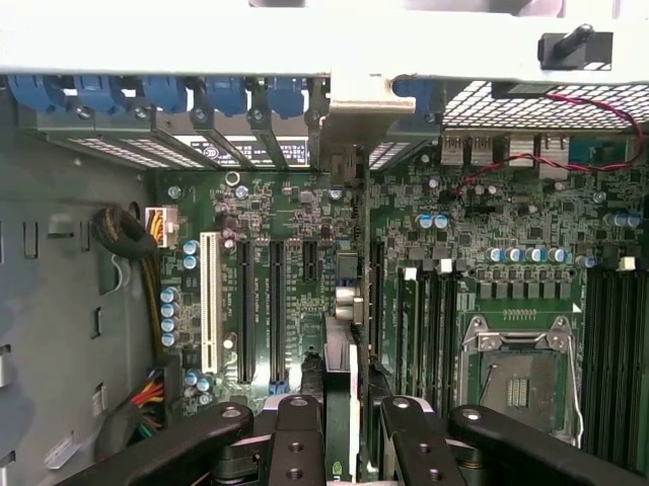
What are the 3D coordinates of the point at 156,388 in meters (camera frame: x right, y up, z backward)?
(-0.096, -0.081, -0.227)

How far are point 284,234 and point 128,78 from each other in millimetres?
135

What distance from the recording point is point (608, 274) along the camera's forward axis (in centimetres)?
24.6

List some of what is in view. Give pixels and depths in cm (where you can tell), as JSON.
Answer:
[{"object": "empty CPU socket", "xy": [517, 371], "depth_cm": 25.8}, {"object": "gpu", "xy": [350, 303]}]

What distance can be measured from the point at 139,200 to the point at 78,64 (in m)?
0.15

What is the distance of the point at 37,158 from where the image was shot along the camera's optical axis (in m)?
0.15

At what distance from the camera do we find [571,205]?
254mm

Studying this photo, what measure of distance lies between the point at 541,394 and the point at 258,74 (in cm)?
26.5

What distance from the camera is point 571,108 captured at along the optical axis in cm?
17.7

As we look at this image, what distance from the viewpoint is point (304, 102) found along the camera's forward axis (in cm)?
13.4

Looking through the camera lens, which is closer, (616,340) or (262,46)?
(262,46)

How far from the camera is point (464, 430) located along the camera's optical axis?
0.312 feet

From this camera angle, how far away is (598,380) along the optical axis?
260mm

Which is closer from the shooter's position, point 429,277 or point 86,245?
point 86,245

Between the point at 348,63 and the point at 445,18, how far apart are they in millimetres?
27

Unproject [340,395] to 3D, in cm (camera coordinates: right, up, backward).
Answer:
(0.5, -4.7, -12.7)

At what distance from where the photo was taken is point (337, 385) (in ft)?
0.42

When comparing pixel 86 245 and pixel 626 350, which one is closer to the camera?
pixel 86 245
